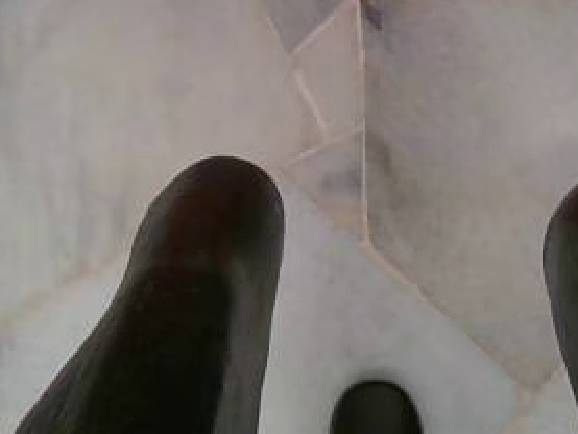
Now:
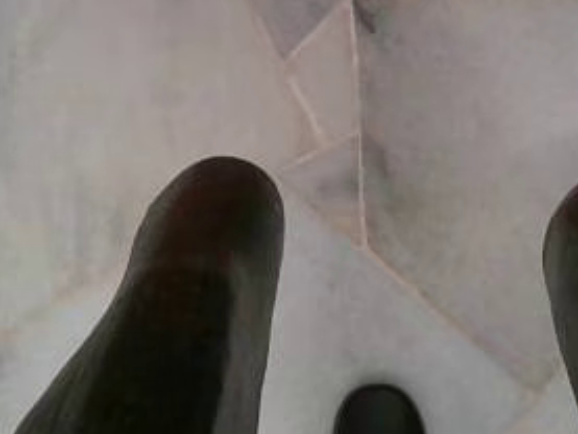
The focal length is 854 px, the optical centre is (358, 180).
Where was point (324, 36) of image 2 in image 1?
[330, 32]
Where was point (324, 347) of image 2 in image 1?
[323, 342]
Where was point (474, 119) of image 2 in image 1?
[478, 119]
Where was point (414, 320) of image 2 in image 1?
[413, 317]
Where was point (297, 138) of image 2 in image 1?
[301, 133]
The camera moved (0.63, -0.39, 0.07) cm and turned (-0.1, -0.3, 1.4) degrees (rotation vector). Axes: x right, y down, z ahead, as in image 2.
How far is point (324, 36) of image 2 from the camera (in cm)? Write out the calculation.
Same point in image 1: (330, 32)
Lens distortion: small
With the camera's turn undone = (330, 32) rotated by (0.1, 0.3, -1.4) degrees = (331, 31)
Disparity in x = 331 - 324 = 7 px, too small to triangulate
Depth ≈ 68.1 cm
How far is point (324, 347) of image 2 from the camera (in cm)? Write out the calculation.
Same point in image 1: (323, 342)
Lens distortion: small
With the camera's turn undone = (323, 342) rotated by (0.1, 0.3, -1.4) degrees = (331, 341)
Disparity in x = 331 - 324 = 7 px, too small to triangulate
Depth ≈ 64.3 cm
